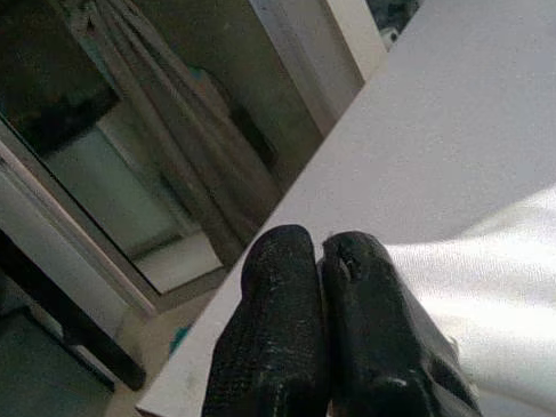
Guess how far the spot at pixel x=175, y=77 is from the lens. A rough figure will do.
Around 129 cm.
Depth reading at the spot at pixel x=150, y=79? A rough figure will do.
Its depth is about 130 cm.
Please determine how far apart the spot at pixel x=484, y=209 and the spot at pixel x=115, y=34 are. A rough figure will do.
Straight line: 130 cm.
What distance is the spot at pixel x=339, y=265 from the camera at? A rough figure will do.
I'd say 8 cm.
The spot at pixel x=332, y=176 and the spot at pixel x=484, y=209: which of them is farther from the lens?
My answer is the spot at pixel x=332, y=176.
